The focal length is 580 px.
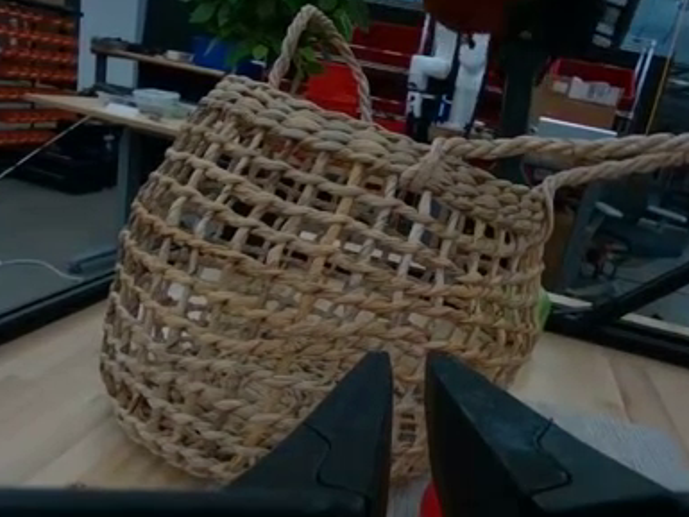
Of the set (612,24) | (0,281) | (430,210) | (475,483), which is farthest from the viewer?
(0,281)

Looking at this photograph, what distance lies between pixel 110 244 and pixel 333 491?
3459 millimetres

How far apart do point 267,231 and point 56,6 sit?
16.314 feet

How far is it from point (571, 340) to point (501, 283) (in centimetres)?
50.2

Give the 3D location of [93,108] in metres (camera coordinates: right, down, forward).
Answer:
(-1.200, -0.719, 2.843)

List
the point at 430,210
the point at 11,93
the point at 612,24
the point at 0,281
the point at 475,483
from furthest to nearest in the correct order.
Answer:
the point at 11,93 > the point at 0,281 > the point at 612,24 > the point at 430,210 > the point at 475,483

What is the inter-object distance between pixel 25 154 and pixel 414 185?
4.658 m

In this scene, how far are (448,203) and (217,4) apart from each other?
18.54 inches

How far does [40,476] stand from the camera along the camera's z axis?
0.337m

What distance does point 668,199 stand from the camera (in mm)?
4810

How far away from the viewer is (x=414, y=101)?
2.629m

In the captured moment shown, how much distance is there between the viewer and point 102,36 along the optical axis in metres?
4.870

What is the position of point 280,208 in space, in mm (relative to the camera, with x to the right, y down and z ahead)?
(-29, -22, 266)

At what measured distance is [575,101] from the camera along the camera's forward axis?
3197 millimetres

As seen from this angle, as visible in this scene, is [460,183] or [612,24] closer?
[460,183]

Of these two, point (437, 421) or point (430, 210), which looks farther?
point (430, 210)

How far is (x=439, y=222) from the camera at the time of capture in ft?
0.886

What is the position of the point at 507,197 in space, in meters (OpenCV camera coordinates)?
(0.079, -0.029, 0.280)

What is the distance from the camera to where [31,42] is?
427.6 centimetres

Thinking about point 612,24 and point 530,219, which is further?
point 612,24

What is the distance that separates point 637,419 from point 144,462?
1.463ft

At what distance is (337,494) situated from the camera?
0.184 ft

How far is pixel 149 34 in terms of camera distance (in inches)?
196.71
